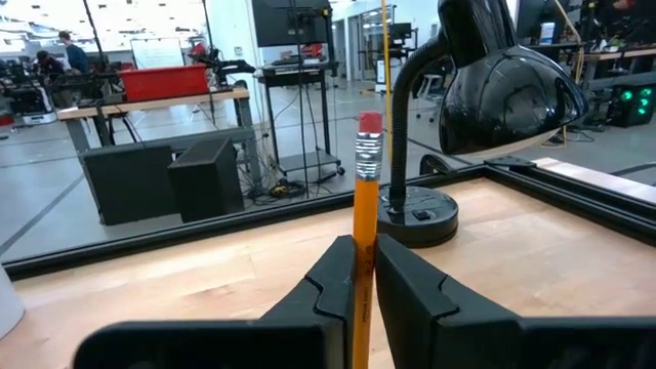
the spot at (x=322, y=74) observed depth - 2.8 meters
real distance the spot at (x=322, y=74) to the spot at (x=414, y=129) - 1.9 meters
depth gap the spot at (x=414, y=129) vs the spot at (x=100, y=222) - 1.9 meters
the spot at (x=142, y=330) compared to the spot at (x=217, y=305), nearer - the spot at (x=142, y=330)
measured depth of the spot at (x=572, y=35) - 3.6 meters
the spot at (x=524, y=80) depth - 0.3 meters
